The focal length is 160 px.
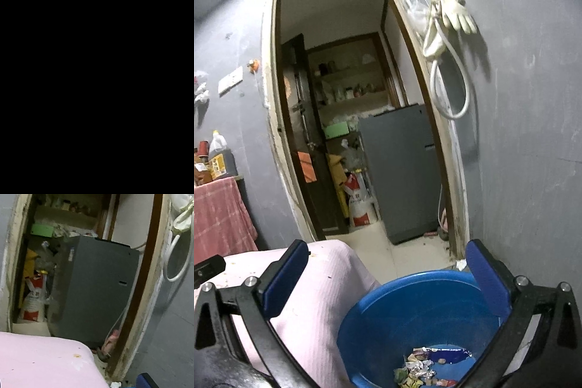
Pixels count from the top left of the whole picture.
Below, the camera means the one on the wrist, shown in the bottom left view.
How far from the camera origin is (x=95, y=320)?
3.944ft

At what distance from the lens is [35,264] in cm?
155.6

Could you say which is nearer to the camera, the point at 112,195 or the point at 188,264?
the point at 188,264

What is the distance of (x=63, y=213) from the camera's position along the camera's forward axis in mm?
1788

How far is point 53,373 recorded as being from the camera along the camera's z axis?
228mm

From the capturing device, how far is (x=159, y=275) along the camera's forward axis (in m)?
0.85

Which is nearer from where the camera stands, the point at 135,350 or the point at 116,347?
the point at 135,350

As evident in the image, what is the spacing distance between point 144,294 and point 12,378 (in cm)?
80.7

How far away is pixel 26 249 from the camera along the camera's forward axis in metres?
1.41

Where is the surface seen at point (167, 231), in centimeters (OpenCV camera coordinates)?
(38.8, -33.5, 79.1)

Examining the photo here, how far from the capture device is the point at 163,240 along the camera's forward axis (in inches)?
31.79

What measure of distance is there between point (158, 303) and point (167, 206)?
0.57m

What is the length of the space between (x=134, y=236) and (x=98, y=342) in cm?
96.4

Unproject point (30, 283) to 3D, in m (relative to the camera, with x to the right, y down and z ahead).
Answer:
(-0.625, -0.085, 1.484)

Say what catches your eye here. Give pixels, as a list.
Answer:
- hose [193, 230]

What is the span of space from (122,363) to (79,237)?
0.84 metres

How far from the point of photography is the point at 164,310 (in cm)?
89.6

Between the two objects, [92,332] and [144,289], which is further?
[92,332]
